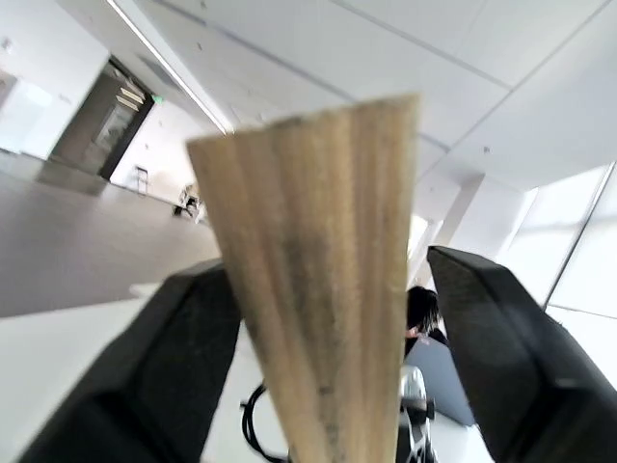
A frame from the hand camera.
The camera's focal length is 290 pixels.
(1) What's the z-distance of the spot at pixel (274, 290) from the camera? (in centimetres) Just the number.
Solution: 7.5
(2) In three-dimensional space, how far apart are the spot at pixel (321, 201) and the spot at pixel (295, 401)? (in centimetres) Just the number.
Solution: 6.0
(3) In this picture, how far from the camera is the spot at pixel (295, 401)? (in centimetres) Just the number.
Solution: 8.6
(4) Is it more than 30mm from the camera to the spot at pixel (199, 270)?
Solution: yes
